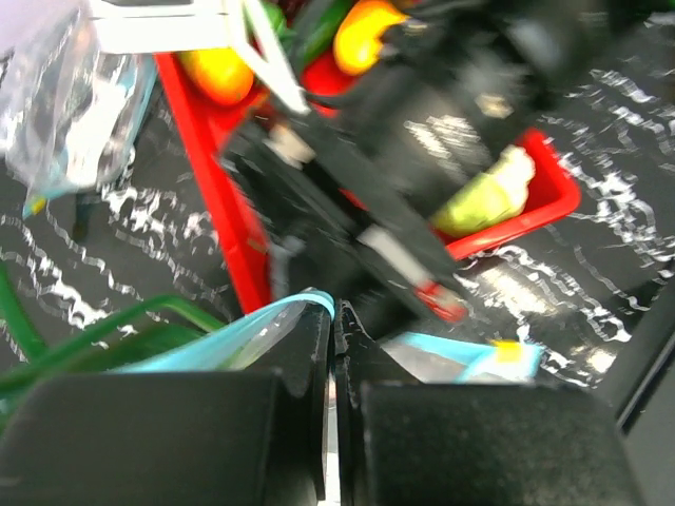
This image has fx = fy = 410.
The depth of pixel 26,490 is 1 inch.
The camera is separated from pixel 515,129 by 5 inches.
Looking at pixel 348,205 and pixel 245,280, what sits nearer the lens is pixel 348,205.
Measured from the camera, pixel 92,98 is 15 inches away.
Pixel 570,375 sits 15 inches from the camera.
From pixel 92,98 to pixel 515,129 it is 15 inches.
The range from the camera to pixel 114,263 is 15 inches.
